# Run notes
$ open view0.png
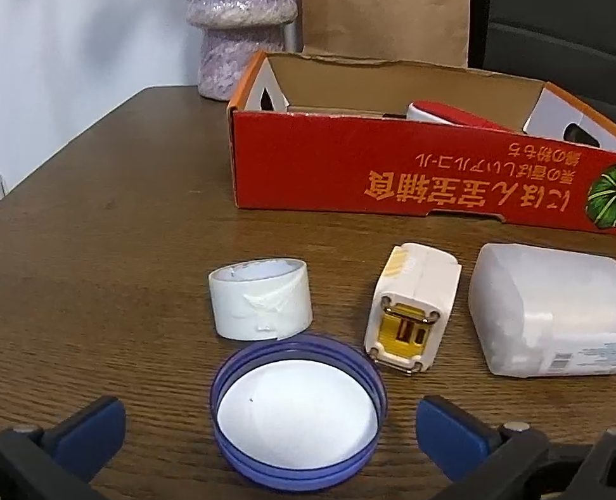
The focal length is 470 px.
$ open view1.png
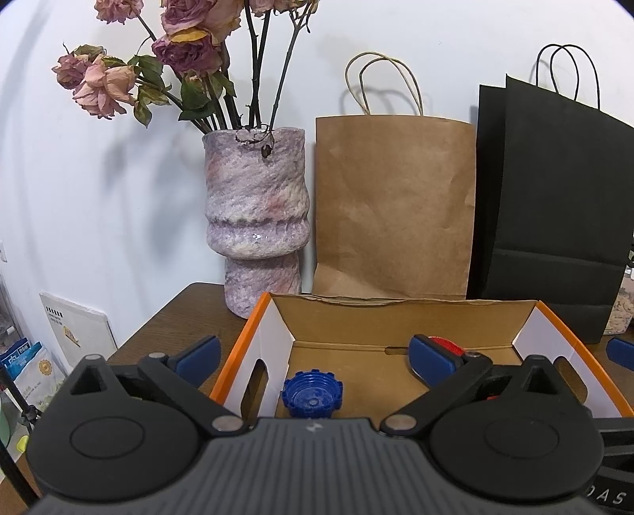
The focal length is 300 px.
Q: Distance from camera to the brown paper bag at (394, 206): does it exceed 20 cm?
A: Yep
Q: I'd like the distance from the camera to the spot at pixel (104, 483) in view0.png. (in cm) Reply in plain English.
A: The depth is 15 cm.
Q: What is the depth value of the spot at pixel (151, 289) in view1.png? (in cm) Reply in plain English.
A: The camera is 55 cm from the spot at pixel (151, 289) in view1.png.
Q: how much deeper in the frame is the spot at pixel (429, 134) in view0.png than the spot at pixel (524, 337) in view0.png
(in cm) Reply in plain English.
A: Roughly 10 cm.
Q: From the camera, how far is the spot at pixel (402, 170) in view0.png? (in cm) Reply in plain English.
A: Somewhere near 30 cm.
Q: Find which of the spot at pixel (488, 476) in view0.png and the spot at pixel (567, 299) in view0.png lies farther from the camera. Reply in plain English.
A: The spot at pixel (567, 299) in view0.png is further.
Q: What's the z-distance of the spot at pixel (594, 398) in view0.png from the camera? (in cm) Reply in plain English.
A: About 19 cm.
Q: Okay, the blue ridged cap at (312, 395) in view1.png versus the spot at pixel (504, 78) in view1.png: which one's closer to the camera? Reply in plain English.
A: Should be the blue ridged cap at (312, 395) in view1.png.
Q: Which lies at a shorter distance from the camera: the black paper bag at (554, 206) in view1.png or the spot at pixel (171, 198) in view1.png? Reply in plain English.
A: The black paper bag at (554, 206) in view1.png is the nearer one.
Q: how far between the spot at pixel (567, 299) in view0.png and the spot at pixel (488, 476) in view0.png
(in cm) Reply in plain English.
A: They're about 14 cm apart.
